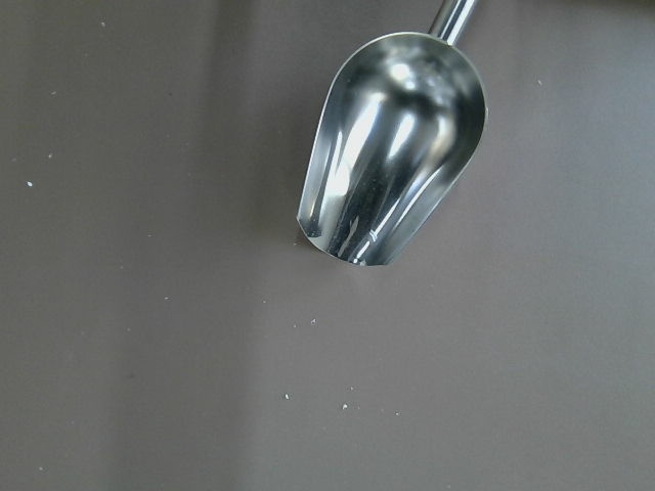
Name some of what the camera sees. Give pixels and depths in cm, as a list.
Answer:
- metal scoop [394, 144]: 30.4 cm

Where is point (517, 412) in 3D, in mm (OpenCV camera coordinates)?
(133, 119, 333)

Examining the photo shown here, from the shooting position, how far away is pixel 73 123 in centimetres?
31.9

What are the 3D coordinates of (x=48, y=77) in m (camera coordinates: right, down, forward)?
(-0.189, -0.113, 0.318)

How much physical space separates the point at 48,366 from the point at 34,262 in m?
0.072

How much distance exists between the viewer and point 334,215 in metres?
0.308

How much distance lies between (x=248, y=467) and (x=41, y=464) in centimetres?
14.1

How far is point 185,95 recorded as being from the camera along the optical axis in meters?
0.321

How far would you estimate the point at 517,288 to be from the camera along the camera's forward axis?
13.03 inches

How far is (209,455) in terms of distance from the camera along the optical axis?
32.6 cm

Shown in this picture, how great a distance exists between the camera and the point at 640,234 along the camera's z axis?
333 mm

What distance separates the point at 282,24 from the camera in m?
0.323

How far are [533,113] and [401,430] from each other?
240 millimetres

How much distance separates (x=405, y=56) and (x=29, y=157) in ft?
0.842

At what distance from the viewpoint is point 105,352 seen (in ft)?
1.057
